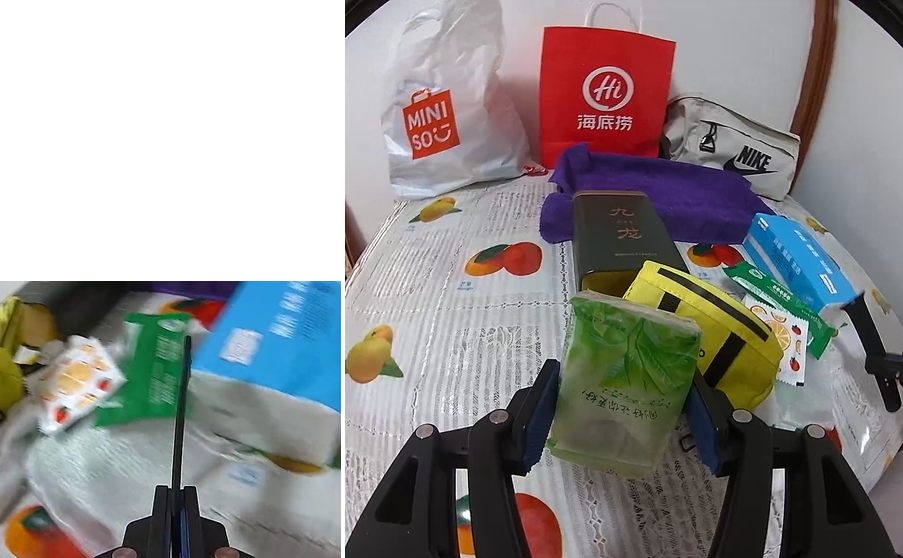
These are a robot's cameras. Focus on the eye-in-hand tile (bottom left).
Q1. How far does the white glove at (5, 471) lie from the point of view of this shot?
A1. Looks like 18.8 cm.

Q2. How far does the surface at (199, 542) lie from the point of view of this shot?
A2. Looks like 8.4 cm.

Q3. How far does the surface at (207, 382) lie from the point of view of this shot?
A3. Looks like 16.4 cm.

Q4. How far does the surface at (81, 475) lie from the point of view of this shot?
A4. Looks like 17.3 cm.

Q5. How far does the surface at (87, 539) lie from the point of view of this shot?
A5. Looks like 16.8 cm.

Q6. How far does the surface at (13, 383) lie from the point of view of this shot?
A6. Looks like 19.0 cm.

